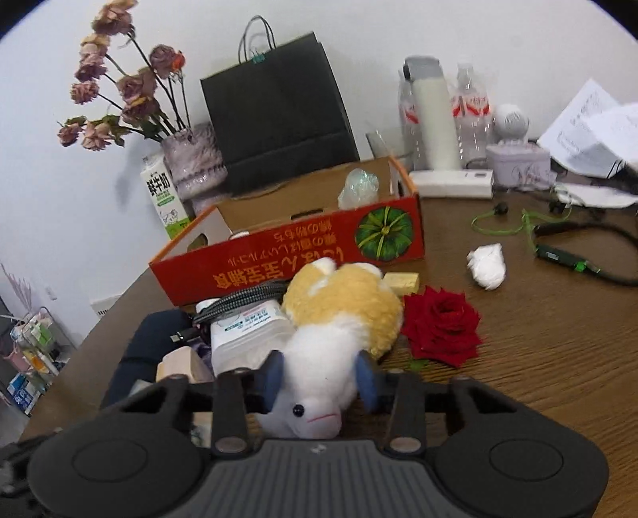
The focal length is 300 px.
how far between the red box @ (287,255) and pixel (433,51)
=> 54.1 centimeters
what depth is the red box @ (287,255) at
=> 30.8 centimeters
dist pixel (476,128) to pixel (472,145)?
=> 4.1 centimeters
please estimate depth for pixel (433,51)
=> 43.5 centimeters
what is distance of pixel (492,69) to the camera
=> 42.2 centimeters
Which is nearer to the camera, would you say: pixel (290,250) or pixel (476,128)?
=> pixel (290,250)
